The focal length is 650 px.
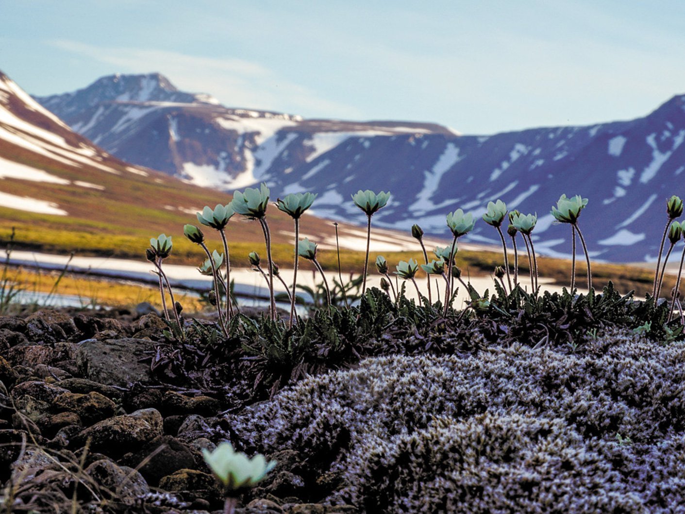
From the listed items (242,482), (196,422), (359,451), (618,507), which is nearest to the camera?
(242,482)

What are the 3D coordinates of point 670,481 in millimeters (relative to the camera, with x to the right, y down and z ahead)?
(1219, 833, 2431)

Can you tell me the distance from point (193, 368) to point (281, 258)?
1197 cm

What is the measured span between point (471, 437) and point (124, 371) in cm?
213

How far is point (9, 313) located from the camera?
21.5 feet

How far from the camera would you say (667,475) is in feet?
8.27

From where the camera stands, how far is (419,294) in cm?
454

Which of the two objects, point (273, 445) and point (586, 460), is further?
point (273, 445)

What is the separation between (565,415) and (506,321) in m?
1.31

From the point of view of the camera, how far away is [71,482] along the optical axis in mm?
2241

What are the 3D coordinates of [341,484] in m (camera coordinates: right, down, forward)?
(0.00, 0.94, 2.70)

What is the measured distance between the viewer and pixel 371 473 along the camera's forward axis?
2.54m

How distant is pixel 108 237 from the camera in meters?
26.7

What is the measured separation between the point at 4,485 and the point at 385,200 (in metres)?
2.57

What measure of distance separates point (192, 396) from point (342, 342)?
882 millimetres

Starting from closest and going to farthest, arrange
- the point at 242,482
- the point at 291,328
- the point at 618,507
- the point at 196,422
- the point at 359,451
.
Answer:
1. the point at 242,482
2. the point at 618,507
3. the point at 359,451
4. the point at 196,422
5. the point at 291,328

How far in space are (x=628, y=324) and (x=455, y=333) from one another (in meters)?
1.17

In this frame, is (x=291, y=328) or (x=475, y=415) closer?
(x=475, y=415)

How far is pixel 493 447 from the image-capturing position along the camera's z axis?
246cm

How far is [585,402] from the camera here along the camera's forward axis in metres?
2.90

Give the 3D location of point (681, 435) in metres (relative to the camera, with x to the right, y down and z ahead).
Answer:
(1.49, 0.78, 2.86)

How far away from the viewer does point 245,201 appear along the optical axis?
11.8 ft

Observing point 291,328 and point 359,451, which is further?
point 291,328
